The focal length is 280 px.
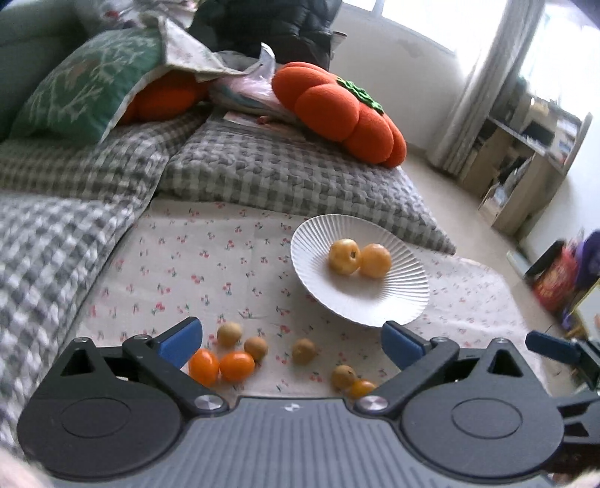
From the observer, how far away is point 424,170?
2081 mm

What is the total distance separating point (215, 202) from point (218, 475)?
454 mm

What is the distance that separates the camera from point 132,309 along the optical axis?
292 mm

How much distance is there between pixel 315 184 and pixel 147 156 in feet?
0.971

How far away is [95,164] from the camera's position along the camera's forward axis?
366mm

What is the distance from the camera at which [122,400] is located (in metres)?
0.053

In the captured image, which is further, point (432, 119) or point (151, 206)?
point (432, 119)

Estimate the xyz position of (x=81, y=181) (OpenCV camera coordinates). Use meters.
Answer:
(-0.350, -0.126, 0.355)

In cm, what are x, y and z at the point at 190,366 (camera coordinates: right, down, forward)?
(-9.9, 10.7, 24.6)

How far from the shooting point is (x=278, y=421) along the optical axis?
2.14 inches

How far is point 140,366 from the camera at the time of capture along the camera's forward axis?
0.248 ft

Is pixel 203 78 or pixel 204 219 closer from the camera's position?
pixel 204 219

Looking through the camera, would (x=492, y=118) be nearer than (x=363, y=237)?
No

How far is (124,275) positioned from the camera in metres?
0.318

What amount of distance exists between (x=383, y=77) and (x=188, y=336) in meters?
2.492

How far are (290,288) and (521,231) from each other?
222.3 cm

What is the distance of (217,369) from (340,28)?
8.018 feet

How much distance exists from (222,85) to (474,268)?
0.736 meters

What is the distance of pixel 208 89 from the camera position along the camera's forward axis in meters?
0.582

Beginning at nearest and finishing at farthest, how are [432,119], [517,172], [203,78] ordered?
[203,78], [517,172], [432,119]

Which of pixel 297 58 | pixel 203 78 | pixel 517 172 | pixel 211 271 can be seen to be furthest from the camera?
pixel 517 172

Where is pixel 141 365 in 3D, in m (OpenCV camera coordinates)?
(-0.048, 0.034, 0.075)

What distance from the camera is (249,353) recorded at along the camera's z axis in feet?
0.932
